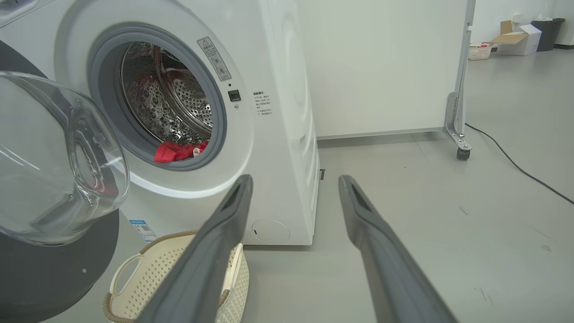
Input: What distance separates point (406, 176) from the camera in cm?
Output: 82.8
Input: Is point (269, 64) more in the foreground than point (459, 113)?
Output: Yes.
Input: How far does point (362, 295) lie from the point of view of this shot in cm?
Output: 50.1
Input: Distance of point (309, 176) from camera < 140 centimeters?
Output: Yes.
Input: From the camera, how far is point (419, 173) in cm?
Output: 83.1
